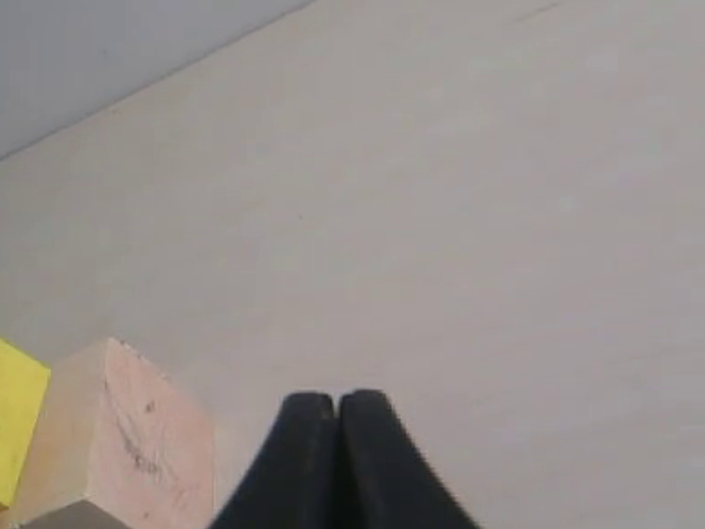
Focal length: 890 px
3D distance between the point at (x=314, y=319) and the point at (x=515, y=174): 121 millimeters
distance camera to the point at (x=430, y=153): 475 millimeters
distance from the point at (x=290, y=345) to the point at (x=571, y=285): 140 millimeters
